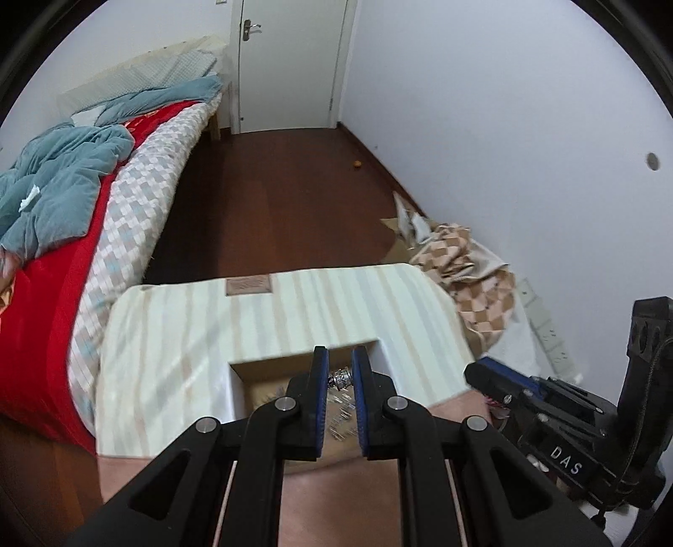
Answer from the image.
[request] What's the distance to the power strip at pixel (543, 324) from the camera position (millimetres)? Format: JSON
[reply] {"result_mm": 662}
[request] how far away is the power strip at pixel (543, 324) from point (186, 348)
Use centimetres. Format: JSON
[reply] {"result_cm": 97.4}
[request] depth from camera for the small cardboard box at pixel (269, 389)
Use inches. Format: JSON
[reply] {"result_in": 12.0}
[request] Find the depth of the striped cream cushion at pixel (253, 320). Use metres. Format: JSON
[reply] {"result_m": 0.361}
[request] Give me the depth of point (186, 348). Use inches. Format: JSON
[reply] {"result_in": 12.4}
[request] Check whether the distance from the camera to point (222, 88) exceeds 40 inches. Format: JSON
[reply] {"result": true}
